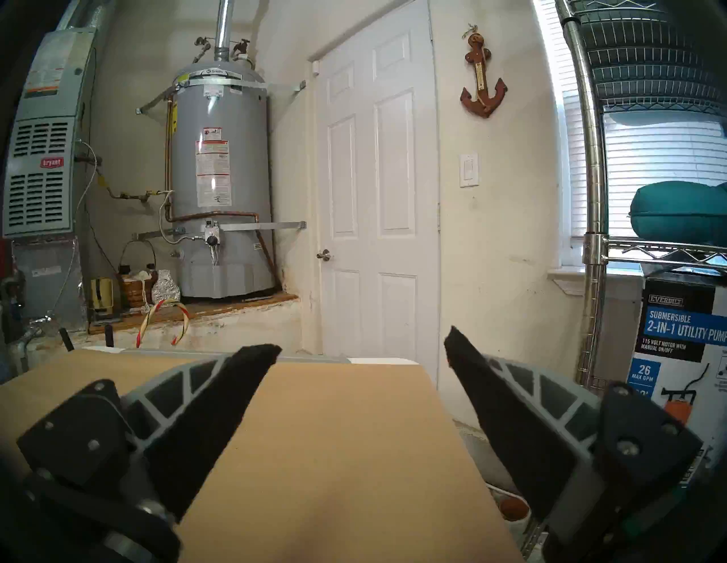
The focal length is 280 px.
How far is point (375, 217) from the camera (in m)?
1.33
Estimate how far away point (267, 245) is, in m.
1.83
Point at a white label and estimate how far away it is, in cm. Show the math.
Position in the image: (213, 188)
Edges: (196, 191), (230, 190)
Span in the image = √((230 - 196)² + (191 - 190)²) = 34 px
Real span ≈ 19.1 cm
Distance from the camera = focal length × real span / span in the image = 280 × 19.1 / 34 = 157.3 cm
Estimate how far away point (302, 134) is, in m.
1.65
